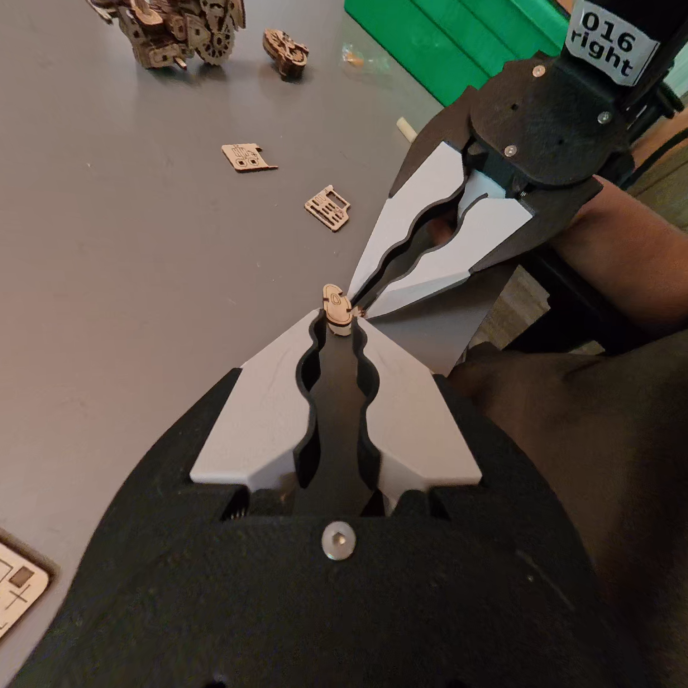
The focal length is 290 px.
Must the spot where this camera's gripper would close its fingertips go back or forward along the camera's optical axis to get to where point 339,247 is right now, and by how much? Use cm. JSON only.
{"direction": "forward", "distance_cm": 5.2}

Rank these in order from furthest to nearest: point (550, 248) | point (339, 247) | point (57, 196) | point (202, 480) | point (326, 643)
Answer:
1. point (550, 248)
2. point (339, 247)
3. point (57, 196)
4. point (202, 480)
5. point (326, 643)

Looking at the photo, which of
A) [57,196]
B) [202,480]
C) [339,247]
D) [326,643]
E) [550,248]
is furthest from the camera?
[550,248]

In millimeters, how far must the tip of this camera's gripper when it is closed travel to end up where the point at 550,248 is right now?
251

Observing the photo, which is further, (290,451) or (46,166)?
(46,166)

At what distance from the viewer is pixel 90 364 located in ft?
0.397

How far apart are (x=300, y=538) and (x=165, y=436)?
4.5 centimetres

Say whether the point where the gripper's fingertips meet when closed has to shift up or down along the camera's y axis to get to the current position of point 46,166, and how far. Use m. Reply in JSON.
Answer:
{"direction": "up", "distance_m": 0.075}

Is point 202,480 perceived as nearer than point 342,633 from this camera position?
No

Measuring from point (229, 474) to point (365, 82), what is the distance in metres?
0.408

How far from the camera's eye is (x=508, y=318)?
1538mm

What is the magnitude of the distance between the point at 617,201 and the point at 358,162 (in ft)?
0.680

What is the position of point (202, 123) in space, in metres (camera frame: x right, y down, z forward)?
(-0.098, -0.152, 0.199)

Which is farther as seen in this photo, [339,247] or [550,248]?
[550,248]

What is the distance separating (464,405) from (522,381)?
0.160 metres

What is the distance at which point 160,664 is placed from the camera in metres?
0.038

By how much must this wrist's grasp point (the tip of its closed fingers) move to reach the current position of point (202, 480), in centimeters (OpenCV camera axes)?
(-3.1, 4.4, -8.9)

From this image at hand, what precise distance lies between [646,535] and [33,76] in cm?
37.7

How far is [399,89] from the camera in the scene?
0.344m

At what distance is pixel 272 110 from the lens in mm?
235

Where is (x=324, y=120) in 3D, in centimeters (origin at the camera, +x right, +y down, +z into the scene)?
(-1.8, -20.0, 25.9)

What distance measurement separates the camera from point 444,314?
22.1 cm

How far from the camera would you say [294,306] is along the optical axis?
171 mm

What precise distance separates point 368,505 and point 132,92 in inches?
11.31

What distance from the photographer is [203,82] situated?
0.215 meters

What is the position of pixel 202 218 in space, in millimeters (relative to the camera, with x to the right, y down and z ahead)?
(-83, -74, 170)

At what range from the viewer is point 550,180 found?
141 millimetres
